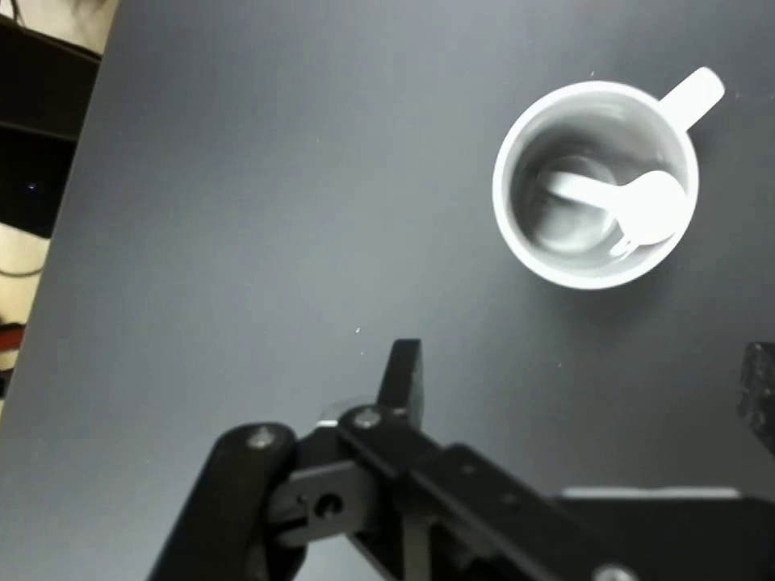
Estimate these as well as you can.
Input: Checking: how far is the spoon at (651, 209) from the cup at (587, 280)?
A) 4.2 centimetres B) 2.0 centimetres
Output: A
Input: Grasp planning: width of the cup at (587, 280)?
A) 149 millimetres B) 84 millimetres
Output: B
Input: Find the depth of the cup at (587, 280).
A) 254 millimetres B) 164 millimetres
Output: A
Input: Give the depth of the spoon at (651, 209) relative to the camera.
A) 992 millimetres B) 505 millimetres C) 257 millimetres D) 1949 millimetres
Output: C
